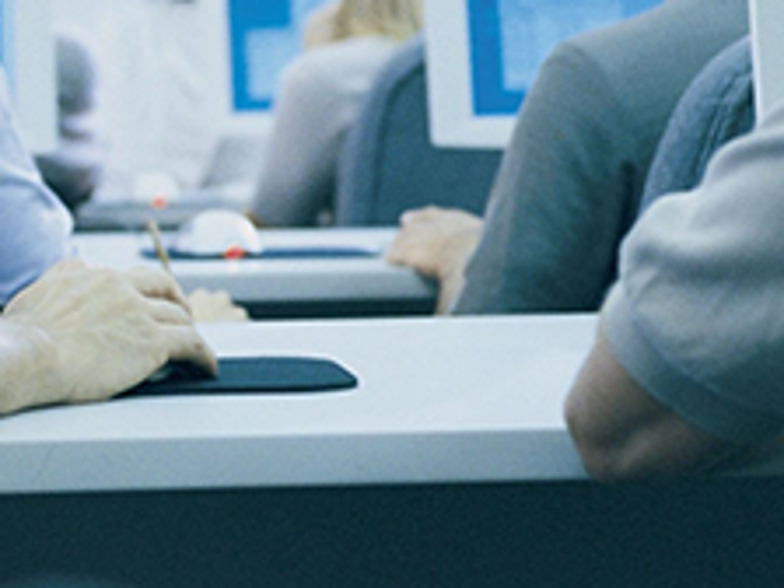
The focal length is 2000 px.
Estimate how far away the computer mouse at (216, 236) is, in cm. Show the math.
Endpoints: (171, 248), (262, 248)
Actual span ~ 10.6 cm
Span in the image = 262 - 171 = 91 px
Distance = focal length * actual span / span in the image = 2000 * 10.6 / 91 = 233.0 cm
